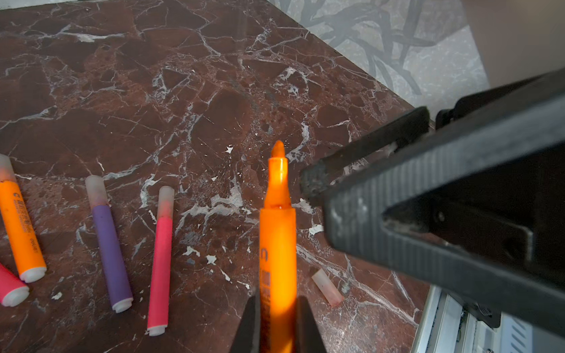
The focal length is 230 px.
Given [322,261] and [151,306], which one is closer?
[151,306]

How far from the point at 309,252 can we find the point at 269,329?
201 mm

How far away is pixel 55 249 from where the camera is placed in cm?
20.6

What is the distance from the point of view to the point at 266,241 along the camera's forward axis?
0.09 meters

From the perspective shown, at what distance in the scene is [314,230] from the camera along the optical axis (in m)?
0.29

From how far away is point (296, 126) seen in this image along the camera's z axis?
0.38m

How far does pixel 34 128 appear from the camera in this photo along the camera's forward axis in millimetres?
260

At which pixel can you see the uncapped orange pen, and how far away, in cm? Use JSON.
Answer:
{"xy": [278, 246], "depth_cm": 8.6}

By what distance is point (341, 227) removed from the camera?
6.1cm

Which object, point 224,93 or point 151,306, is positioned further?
point 224,93

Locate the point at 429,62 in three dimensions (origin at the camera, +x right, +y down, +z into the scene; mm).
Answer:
(335, -243, 525)

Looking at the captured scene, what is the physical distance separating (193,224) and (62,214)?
0.12 m

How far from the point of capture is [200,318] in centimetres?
20.8

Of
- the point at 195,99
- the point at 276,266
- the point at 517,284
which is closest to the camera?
the point at 517,284

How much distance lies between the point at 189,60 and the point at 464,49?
1.805 feet

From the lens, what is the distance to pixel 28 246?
191 mm

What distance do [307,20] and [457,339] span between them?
2.344ft

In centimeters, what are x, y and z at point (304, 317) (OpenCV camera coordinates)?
(0.7, 4.5, 7.5)
